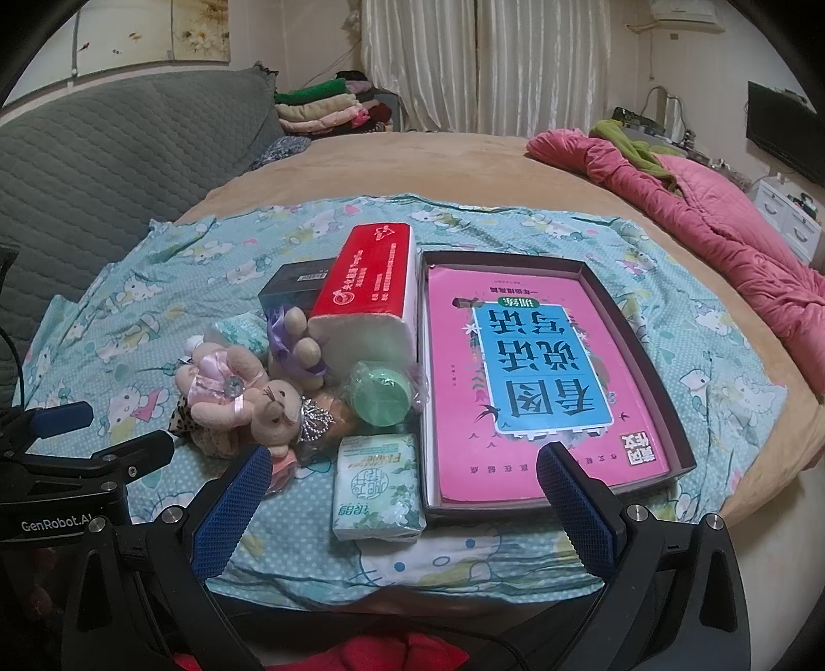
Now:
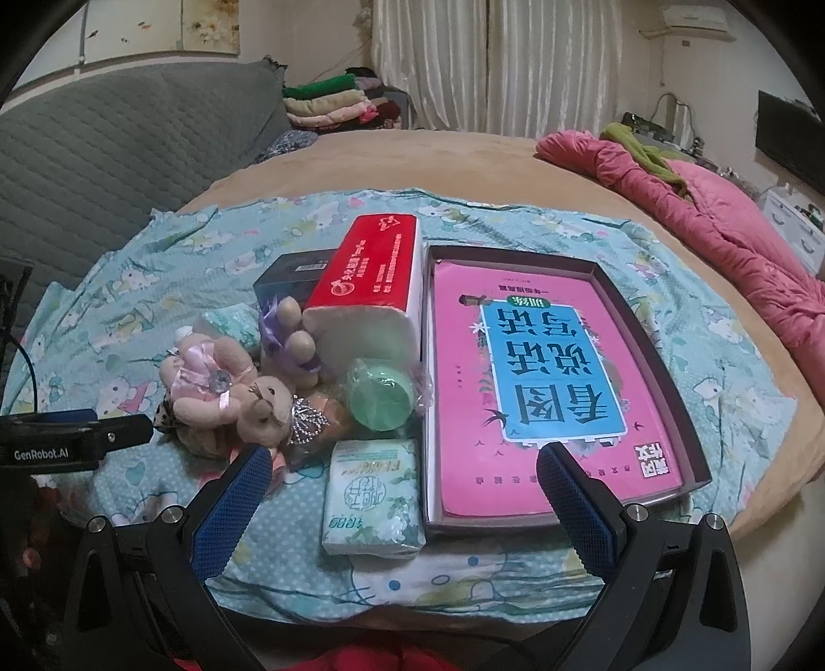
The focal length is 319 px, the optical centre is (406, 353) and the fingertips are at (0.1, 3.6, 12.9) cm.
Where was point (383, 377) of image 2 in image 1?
[383, 378]
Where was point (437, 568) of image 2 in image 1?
[437, 550]
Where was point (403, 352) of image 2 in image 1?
[401, 354]
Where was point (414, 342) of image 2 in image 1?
[411, 345]
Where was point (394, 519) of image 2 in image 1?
[397, 505]
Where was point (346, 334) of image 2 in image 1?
[348, 339]
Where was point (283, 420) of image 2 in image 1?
[293, 419]
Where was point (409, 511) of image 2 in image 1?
[410, 497]
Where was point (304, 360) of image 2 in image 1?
[311, 364]
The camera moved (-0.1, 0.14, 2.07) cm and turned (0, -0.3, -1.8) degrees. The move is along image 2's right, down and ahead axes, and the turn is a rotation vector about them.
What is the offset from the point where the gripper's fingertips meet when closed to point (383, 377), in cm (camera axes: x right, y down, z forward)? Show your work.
Same point in image 1: (383, 378)
Lens distortion: small
Corrected for the turn = (383, 378) rotated by (0, 0.3, 1.8) degrees = (384, 377)
Disparity in x = 384 - 383 = 1 px, too small to triangulate
Depth by eye ≈ 18.9 cm
Right of the camera = (x - centre x) · depth / focal length = (383 - 406) · 18.9 / 319 = -1.4 cm
Down from the camera = (y - centre y) · depth / focal length = (377 - 353) · 18.9 / 319 = 1.4 cm
Offset = (right, down, depth) - fingertips = (-1.4, 1.4, 18.9) - (0.1, 3.6, 12.9) = (-1.5, -2.2, 6.0) cm
Would closing now pinch that exact spot? no
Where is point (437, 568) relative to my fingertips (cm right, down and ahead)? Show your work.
Same point in image 1: (437, 550)
Lens distortion: too large to triangulate
Depth by eye ≈ 15.5 cm
Right of the camera ≈ 1.8 cm
Down from the camera ≈ 12.5 cm
Offset = (right, down, depth) - fingertips = (1.8, 12.5, 15.5) - (0.1, 3.6, 12.9) = (1.7, 8.9, 2.6) cm
Would closing now pinch that exact spot? no
